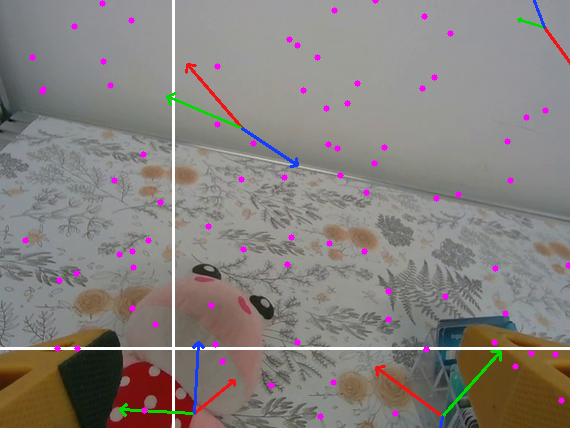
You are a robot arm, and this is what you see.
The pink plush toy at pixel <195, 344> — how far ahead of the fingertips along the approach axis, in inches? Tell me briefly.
Approximately 4.5 in.
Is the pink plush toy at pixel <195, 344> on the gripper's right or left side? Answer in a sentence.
It's left for the pink plush toy at pixel <195, 344>.
